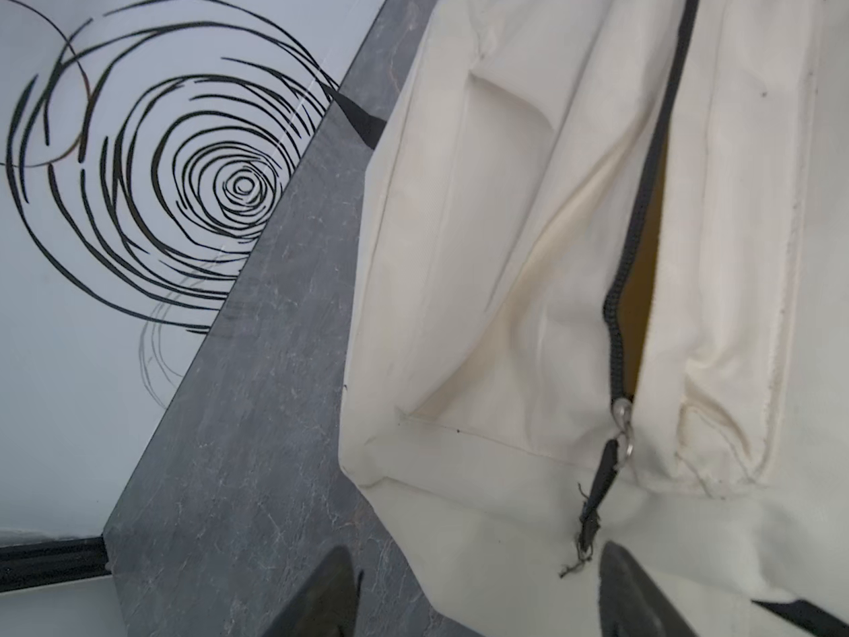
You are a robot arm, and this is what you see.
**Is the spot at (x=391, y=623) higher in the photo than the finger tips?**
No.

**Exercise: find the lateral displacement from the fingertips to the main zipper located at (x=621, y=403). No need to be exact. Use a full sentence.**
Relative to the jaws, the side-to-side position of the main zipper located at (x=621, y=403) is 0.05 metres right.

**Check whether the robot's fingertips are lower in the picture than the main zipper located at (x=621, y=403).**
Yes.

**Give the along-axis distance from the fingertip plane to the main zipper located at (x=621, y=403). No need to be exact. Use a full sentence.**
To be level with the main zipper located at (x=621, y=403), the gripper must still advance 0.06 metres.

